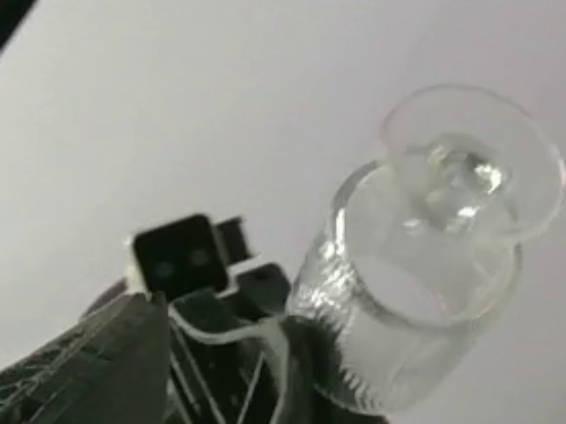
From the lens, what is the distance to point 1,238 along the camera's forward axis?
890 millimetres

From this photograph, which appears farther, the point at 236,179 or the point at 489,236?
the point at 236,179

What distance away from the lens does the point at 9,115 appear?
0.903 metres

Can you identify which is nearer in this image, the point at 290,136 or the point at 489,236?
the point at 489,236

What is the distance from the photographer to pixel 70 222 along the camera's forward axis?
878 millimetres

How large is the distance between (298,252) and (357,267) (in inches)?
21.14

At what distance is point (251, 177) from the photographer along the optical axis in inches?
33.50

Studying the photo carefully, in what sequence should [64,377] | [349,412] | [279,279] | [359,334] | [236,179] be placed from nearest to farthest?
[64,377] → [359,334] → [349,412] → [279,279] → [236,179]

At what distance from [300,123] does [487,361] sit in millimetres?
282

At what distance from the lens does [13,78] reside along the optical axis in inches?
35.69

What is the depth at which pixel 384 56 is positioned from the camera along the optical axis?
0.841 metres

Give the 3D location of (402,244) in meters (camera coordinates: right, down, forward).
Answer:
(0.040, 0.011, 0.293)

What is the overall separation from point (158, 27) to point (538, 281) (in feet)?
1.442

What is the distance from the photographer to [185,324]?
39.2 centimetres

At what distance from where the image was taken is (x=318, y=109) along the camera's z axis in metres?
0.846

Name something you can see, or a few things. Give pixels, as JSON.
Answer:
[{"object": "glass", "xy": [423, 257]}]

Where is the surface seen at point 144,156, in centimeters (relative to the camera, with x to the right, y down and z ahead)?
(-13.0, -5.3, 87.2)

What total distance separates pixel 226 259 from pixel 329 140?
412mm
